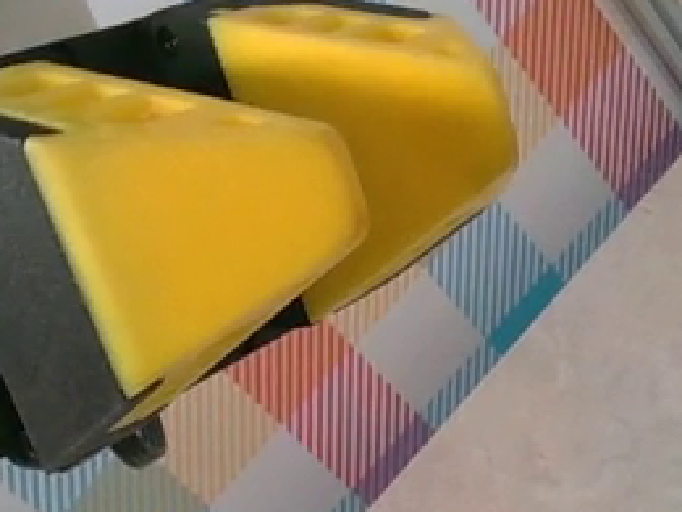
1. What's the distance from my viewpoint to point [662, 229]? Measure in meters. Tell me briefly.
It's about 0.801 m away.
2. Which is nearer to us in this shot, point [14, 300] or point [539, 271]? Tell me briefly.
That would be point [14, 300].
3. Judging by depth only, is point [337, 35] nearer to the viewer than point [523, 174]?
Yes.
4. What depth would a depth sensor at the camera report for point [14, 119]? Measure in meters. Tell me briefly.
0.139 m from the camera.
